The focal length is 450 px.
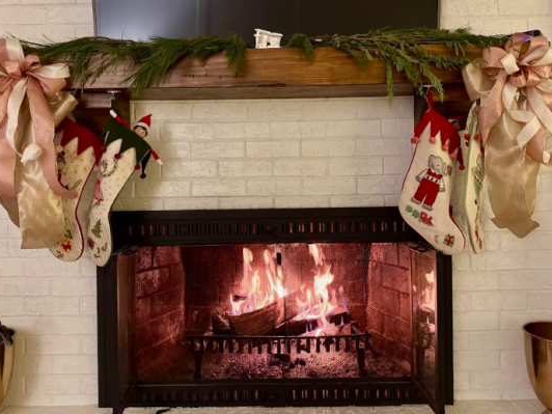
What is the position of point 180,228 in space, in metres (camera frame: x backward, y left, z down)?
(-1.88, 0.40, 0.09)

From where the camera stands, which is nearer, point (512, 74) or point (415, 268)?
point (512, 74)

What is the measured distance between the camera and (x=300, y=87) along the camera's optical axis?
5.36ft

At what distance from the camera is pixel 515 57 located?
1570 mm

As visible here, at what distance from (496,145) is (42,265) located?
186cm

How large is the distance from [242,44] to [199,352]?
128cm

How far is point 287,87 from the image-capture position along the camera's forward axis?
64.5 inches

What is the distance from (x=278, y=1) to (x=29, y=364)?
180 centimetres

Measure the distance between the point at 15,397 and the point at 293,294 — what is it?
1.25m

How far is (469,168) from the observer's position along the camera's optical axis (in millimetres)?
1602

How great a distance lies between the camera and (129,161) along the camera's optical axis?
167cm

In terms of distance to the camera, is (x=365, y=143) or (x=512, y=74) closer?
(x=512, y=74)

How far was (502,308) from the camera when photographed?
190cm

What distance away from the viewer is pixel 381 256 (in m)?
1.95

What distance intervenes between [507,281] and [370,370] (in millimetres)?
697

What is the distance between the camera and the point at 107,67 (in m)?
1.61

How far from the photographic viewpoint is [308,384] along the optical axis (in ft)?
6.22

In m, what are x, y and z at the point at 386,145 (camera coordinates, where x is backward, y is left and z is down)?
(-1.88, -0.46, -0.26)

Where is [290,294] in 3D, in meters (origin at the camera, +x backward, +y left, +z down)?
(-1.99, -0.06, 0.38)

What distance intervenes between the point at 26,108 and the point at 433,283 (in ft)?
5.29

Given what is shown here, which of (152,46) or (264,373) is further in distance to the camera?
(264,373)
